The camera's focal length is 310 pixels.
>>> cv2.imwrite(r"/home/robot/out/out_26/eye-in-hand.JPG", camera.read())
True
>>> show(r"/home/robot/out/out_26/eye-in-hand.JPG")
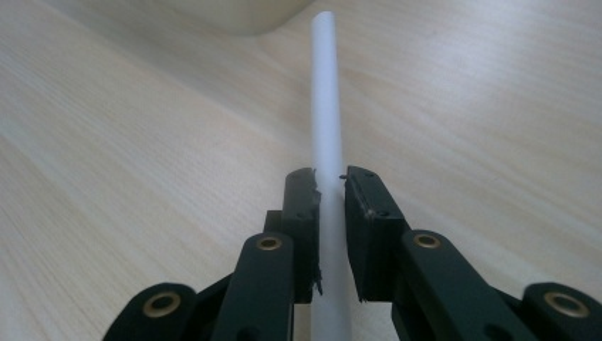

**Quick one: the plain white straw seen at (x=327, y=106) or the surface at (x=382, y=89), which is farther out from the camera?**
surface at (x=382, y=89)

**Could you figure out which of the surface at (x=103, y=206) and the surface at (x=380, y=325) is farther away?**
surface at (x=103, y=206)

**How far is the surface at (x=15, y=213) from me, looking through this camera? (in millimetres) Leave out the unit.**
140

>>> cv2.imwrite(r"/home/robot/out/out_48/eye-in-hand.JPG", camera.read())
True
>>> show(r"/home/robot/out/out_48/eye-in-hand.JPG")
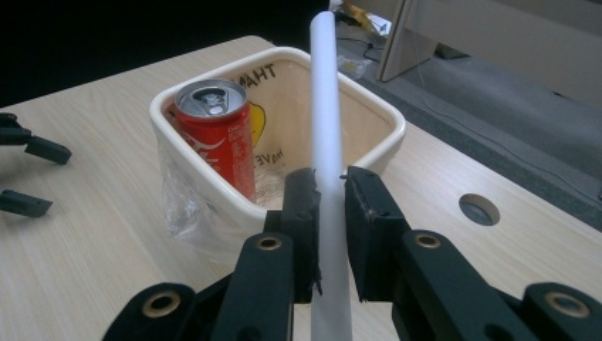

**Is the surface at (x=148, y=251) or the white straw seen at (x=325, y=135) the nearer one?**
white straw seen at (x=325, y=135)

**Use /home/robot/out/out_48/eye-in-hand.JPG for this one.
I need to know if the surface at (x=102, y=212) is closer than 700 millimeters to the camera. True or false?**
true

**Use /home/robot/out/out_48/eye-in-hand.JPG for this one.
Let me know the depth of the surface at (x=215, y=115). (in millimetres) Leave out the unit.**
219

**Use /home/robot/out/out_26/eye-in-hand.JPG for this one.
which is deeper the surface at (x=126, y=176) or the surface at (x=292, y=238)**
surface at (x=126, y=176)

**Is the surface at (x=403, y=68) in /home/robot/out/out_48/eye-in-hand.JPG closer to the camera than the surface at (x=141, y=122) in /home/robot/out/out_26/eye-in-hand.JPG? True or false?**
false

